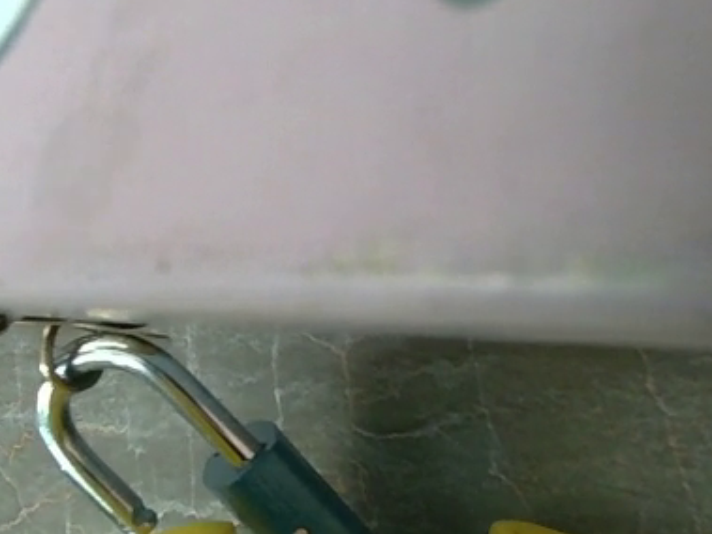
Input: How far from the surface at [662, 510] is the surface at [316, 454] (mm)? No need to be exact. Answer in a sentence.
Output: The vector from the surface at [316, 454] to the surface at [662, 510] has a length of 52 mm.
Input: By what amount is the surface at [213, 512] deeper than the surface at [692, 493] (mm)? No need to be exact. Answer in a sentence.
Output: Relative to the surface at [692, 493], the surface at [213, 512] is further back by 43 mm.
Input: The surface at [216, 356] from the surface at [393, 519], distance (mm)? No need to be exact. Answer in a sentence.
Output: The direct distance between the surface at [216, 356] and the surface at [393, 519] works out to 44 mm.
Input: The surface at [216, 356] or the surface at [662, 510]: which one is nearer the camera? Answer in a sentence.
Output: Checking the surface at [216, 356] against the surface at [662, 510], the one with less depth is the surface at [662, 510].
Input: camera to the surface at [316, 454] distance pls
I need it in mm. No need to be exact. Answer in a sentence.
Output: The surface at [316, 454] has a depth from the camera of 116 mm.
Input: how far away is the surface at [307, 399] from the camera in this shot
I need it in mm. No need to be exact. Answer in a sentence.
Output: Looking through the camera, the surface at [307, 399] is about 118 mm away.
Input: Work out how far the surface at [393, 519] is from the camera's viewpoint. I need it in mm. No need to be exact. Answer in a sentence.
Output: The picture puts the surface at [393, 519] at a depth of 106 mm.
